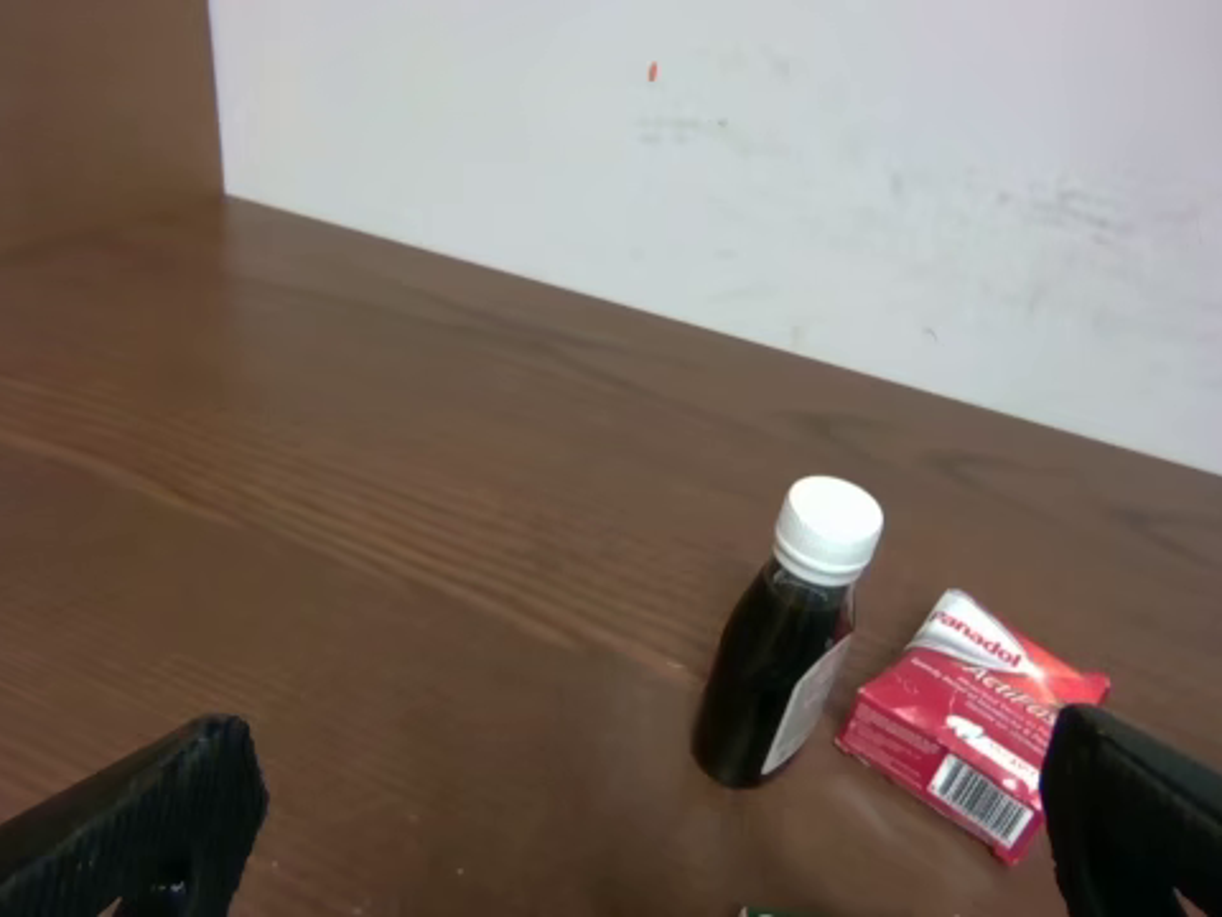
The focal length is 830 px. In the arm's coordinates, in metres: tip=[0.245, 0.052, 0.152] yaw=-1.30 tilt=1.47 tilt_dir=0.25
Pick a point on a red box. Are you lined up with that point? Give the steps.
Red box: pixel (950, 722)
Spot straight below the gripper: below the picture
Offset right in the picture ≈ 0.138 m
Offset up in the picture ≈ 0.132 m
Picture right, in the arm's axes = (cos(yaw), sin(yaw)) = (cos(-1.30), sin(-1.30)) = (0.267, -0.964)
Picture up, in the arm's axes = (-sin(yaw), cos(yaw)) = (0.964, 0.267)
Move = offset right × picture right + offset up × picture up = 0.138 × (0.267, -0.964) + 0.132 × (0.964, 0.267) = (0.164, -0.098) m
New position = tip + move = (0.245, 0.052) + (0.164, -0.098) = (0.409, -0.046) m
Distance to move = √(0.164² + (-0.098)²) = 0.191 m
Lined up (within 0.02 m)? 0.191 ≥ 0.02, so no
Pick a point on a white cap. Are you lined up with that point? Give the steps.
White cap: pixel (826, 533)
Spot straight below the gripper: below the picture
Offset right in the picture ≈ 0.068 m
Offset up in the picture ≈ 0.129 m
Picture right, in the arm's axes = (cos(yaw), sin(yaw)) = (cos(-1.30), sin(-1.30)) = (0.267, -0.964)
Picture up, in the arm's axes = (-sin(yaw), cos(yaw)) = (0.964, 0.267)
Move = offset right × picture right + offset up × picture up = 0.068 × (0.267, -0.964) + 0.129 × (0.964, 0.267) = (0.143, -0.031) m
New position = tip + move = (0.245, 0.052) + (0.143, -0.031) = (0.388, 0.021) m
Distance to move = √(0.143² + (-0.031)²) = 0.146 m
Lined up (within 0.02 m)? 0.146 ≥ 0.02, so no
